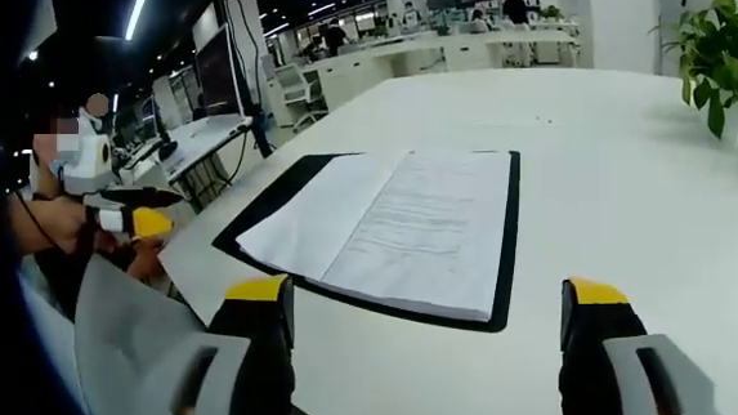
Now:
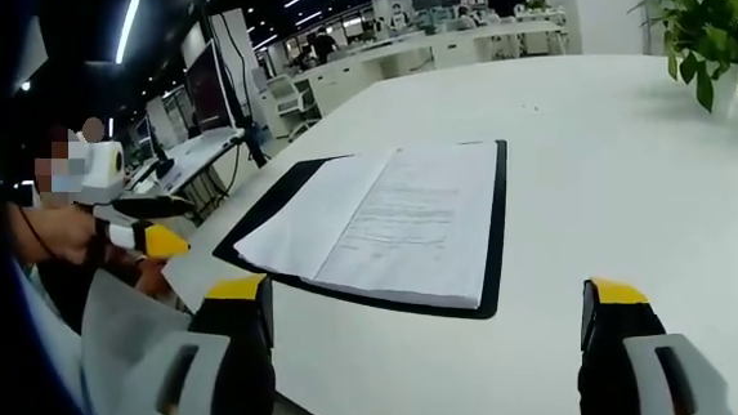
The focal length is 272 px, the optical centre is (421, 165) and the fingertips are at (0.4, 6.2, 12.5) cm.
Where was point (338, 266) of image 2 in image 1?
[346, 269]
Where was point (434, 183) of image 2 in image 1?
[447, 190]
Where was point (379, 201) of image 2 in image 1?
[390, 205]
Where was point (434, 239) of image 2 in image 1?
[447, 248]
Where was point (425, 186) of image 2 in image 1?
[438, 192]
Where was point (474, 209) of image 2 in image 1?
[487, 220]
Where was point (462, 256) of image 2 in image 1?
[475, 269]
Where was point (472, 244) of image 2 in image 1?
[484, 256]
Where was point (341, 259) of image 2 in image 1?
[350, 262]
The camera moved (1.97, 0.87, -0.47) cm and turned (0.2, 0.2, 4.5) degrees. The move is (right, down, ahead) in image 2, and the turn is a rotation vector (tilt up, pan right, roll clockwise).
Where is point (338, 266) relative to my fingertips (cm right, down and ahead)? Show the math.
Same point in image 1: (346, 269)
Lens distortion: too large to triangulate
Estimated depth ≈ 28.9 cm
Right of the camera ≈ -9.7 cm
Down from the camera ≈ 11.7 cm
Offset = (right, down, depth) − fingertips = (-9.7, 11.7, 28.9) − (0.4, 6.2, 12.5) = (-10.1, 5.5, 16.4) cm
Between the fingers? no
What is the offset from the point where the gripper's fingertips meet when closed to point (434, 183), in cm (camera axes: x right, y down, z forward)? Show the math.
Same point in image 1: (447, 190)
Lens distortion: small
Without the rotation = (447, 190) rotated by (-0.2, -0.2, -4.5) degrees = (448, 189)
Parallax in x = 448 − 434 = 14 px
Pixels from centre = 448 − 421 = 27 px
Depth = (focal length × move right − pixels from centre × move ahead) / parallax = (272 × 1.97 − 27 × (-0.47)) / 14 = (535.84 − (-12.69)) / 14 = 548.53 / 14 = 39.2 cm
Right of the camera = (x − centre x) × depth / focal length = (434 − 421) × 39.2 / 272 = 1.9 cm
Down from the camera = (y − centre y) × depth / focal length = (183 − 165) × 39.2 / 272 = 2.6 cm
Offset = (right, down, depth) − fingertips = (1.9, 2.6, 39.2) − (0.4, 6.2, 12.5) = (1.5, -3.6, 26.7) cm
Between the fingers? no
